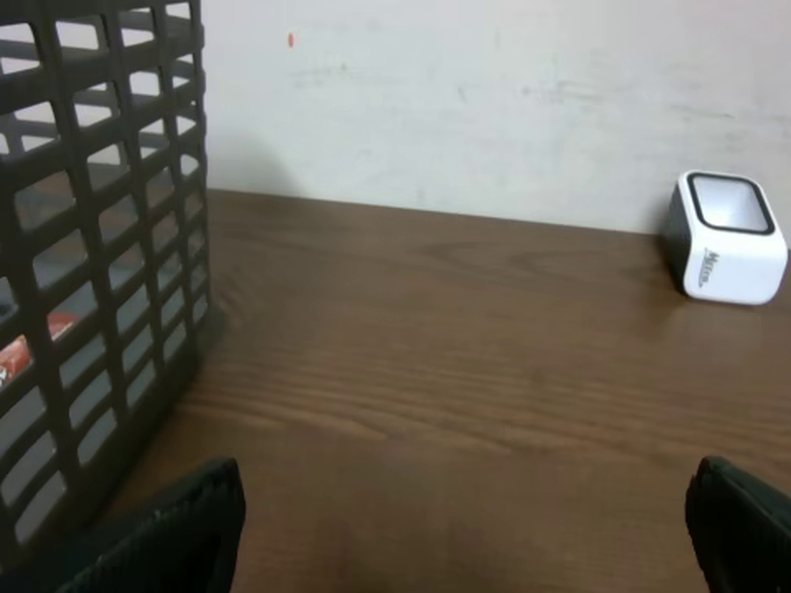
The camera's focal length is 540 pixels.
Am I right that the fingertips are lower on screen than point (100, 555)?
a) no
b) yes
a
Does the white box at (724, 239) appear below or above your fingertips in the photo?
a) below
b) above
b
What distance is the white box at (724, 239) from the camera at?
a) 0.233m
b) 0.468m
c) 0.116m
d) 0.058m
b
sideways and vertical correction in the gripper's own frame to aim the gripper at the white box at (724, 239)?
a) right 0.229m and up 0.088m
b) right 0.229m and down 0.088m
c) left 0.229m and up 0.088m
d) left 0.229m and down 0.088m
b
